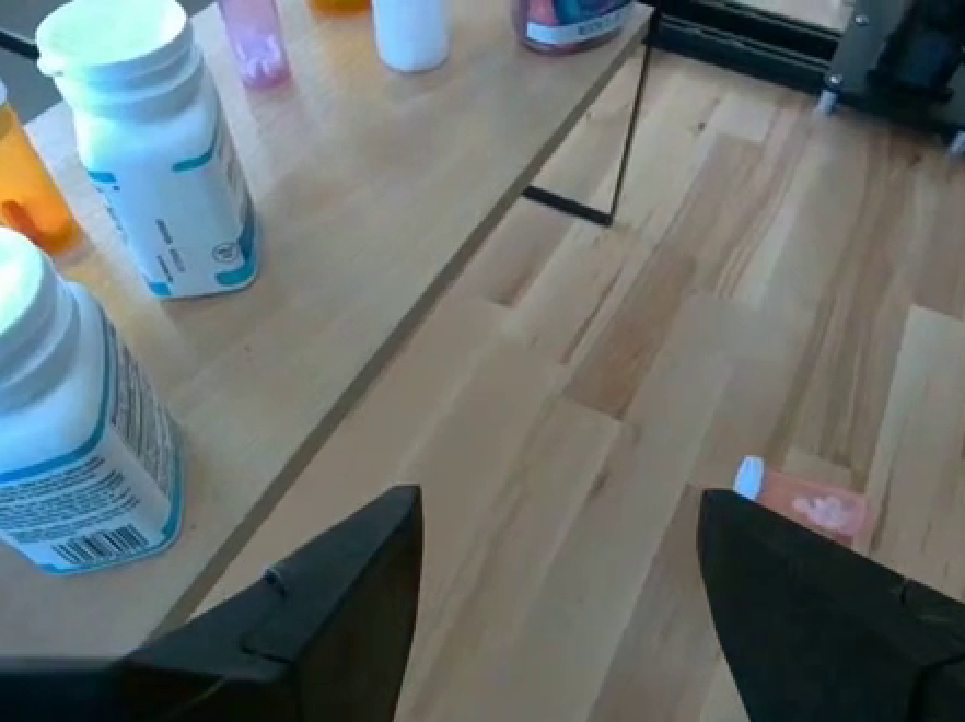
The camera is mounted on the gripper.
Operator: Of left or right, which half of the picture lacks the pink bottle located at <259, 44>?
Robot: right
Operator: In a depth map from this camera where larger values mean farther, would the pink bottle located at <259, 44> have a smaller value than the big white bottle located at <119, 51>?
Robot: no
